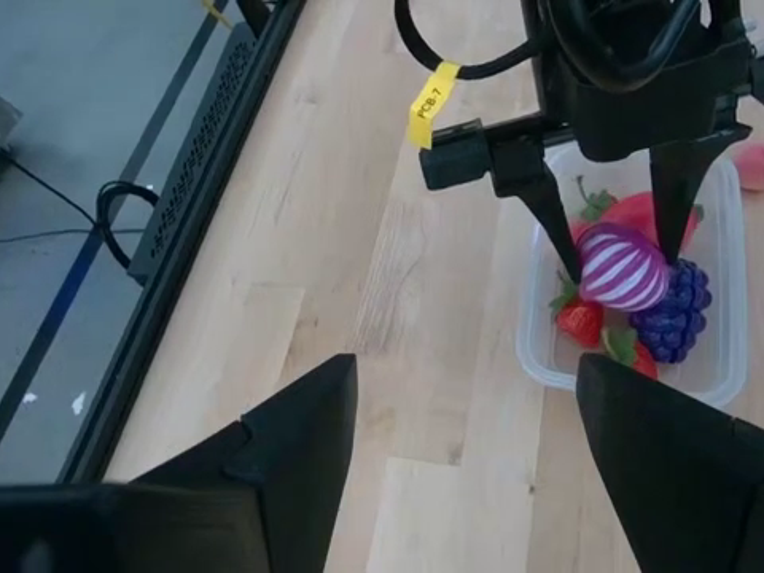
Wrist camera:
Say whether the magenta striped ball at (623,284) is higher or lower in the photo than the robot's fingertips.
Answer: higher
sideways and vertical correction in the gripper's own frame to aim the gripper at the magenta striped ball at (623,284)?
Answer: 9.4 cm to the right, then 3.3 cm down
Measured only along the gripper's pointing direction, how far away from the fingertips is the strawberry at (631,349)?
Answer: 18.3 cm
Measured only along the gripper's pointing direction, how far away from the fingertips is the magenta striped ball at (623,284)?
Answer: 15.9 cm
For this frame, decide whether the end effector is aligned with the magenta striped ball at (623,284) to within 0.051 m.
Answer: no
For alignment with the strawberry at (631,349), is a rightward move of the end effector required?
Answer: yes
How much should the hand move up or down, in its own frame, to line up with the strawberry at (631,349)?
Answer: 8.3 cm down
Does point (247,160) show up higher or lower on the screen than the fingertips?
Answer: higher
